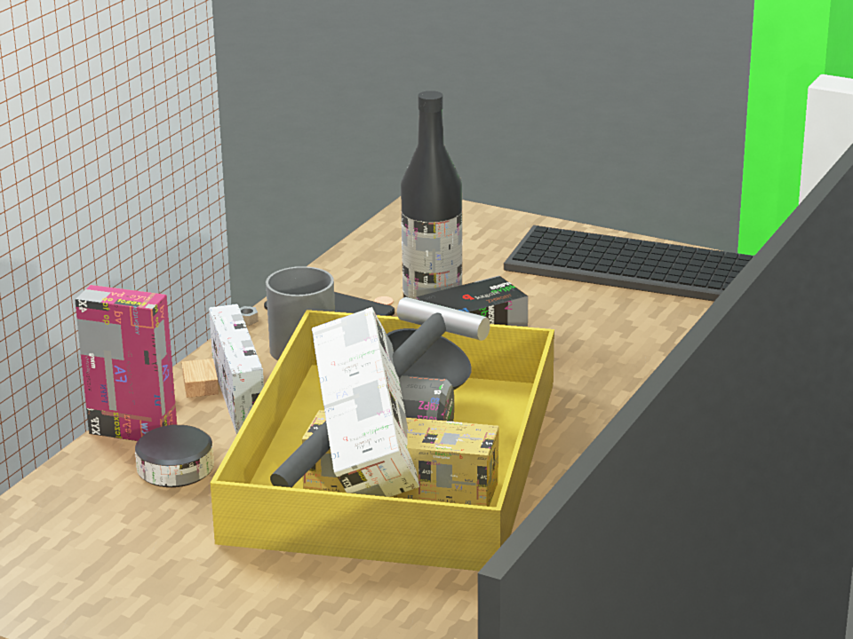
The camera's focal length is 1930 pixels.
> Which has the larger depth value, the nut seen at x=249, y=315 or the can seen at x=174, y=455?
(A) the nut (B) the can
A
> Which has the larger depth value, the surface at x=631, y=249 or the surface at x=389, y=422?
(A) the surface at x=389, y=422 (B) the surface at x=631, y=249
B
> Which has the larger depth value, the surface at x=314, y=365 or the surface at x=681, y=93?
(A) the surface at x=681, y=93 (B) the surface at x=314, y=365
A
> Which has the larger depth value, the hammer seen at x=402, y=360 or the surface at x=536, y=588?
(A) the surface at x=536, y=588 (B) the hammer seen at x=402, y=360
B
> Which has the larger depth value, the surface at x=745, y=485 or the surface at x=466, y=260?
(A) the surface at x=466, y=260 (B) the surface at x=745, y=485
A
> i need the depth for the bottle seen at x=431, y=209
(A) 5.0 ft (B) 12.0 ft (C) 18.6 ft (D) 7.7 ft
D
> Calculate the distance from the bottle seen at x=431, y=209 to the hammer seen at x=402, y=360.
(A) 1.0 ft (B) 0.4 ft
A
